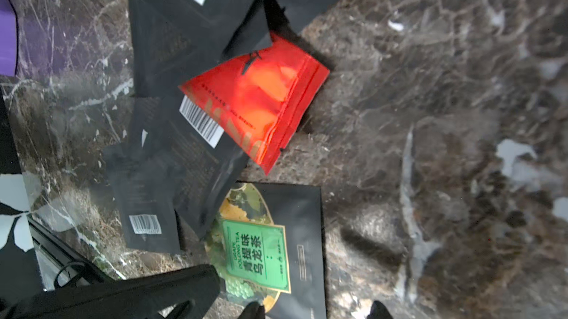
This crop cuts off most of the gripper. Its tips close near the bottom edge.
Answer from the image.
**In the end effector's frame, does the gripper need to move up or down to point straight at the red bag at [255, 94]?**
It's up.

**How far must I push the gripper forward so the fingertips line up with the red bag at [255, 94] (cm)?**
About 5.4 cm along the axis.

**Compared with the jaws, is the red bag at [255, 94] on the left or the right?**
Left!

